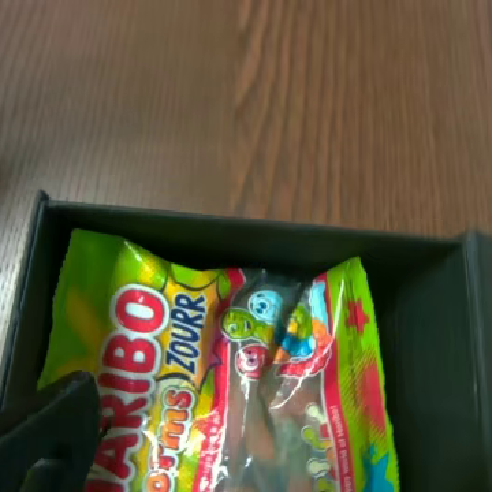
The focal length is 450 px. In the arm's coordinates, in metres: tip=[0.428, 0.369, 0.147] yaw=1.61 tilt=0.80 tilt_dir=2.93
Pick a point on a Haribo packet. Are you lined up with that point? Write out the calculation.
Haribo packet: pixel (227, 353)
Going straight down, the gripper lands at: (243, 403)
Offset right in the image ~ -0.009 m
Offset up in the image ~ 0.022 m
Image right, in the arm's axes = (cos(yaw), sin(yaw)) = (cos(1.61), sin(1.61)) = (-0.039, 0.999)
Image up, in the arm's axes = (-sin(yaw), cos(yaw)) = (-0.999, -0.039)
Move = offset right * image right + offset up * image up = -0.009 * (-0.039, 0.999) + 0.022 * (-0.999, -0.039) = (-0.022, -0.010) m
Goal = tip + move = (0.428, 0.369) + (-0.022, -0.010) = (0.406, 0.359) m
Length of the move = sqrt((-0.022)**2 + (-0.010)**2) = 0.024 m
Lined up (within 0.02 m)? 0.024 >= 0.02, so no
